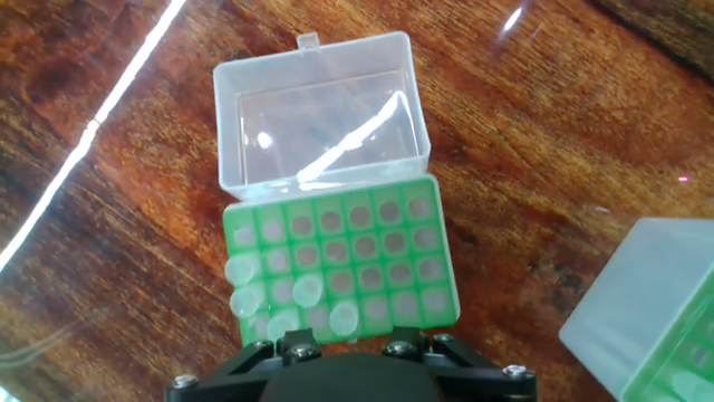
**What depth does the camera see the spot at pixel [218, 364] at? Round it.**
17 inches

**how far away is the spot at pixel [481, 72] from the camera in this shot
Round it.**
16 inches

**Find the distance between the spot at pixel [681, 149] and the camera. Round it.**
16 inches

**What is the depth value of the spot at pixel [491, 237]? Round it.**
16 inches

**Any idea how far the spot at pixel [1, 340] is from the spot at pixel [681, 149]? Round it.**
23 inches

**Estimate the camera's range to the spot at pixel [6, 24]. Round it.**
17 inches

**In this picture, how far from the camera is the spot at pixel [1, 340]? Round it.**
17 inches

